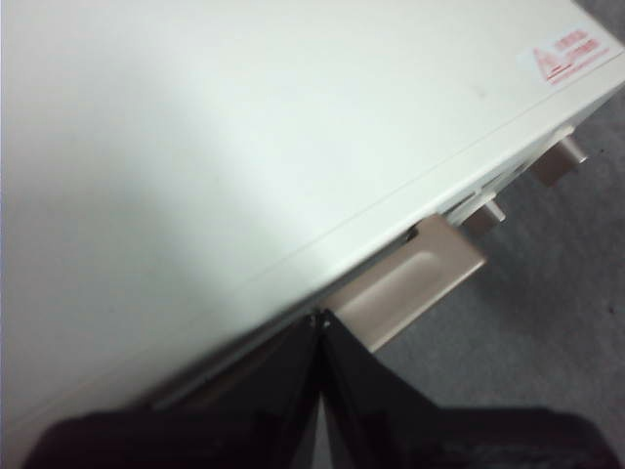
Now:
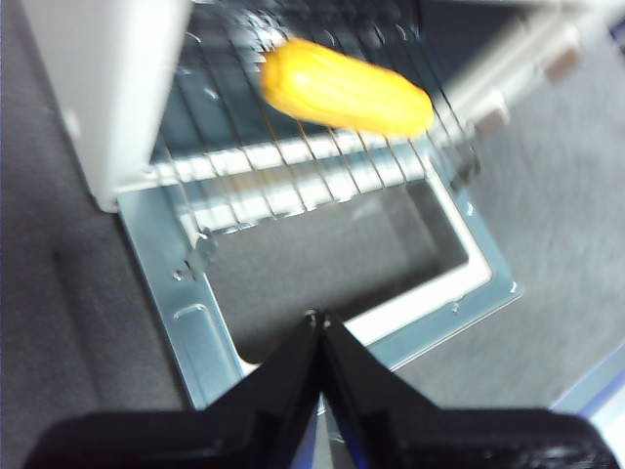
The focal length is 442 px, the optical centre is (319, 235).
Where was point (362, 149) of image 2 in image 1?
hidden
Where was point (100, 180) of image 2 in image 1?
out of view
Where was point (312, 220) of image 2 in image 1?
hidden
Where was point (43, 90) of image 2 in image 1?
out of view
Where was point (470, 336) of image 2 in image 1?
out of view
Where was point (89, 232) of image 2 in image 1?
out of view
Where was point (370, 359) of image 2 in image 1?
on the gripper
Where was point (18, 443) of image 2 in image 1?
out of view
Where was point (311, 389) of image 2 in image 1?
on the gripper
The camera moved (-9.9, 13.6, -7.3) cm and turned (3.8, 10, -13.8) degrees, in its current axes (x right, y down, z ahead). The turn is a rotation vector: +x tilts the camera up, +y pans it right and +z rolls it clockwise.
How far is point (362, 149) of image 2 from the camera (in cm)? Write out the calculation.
Same point in image 1: hidden, so can't triangulate
Depth by eye ≈ 37.1 cm
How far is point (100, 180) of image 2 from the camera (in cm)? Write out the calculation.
Same point in image 1: out of view, so can't triangulate
Depth by eye ≈ 23.5 cm
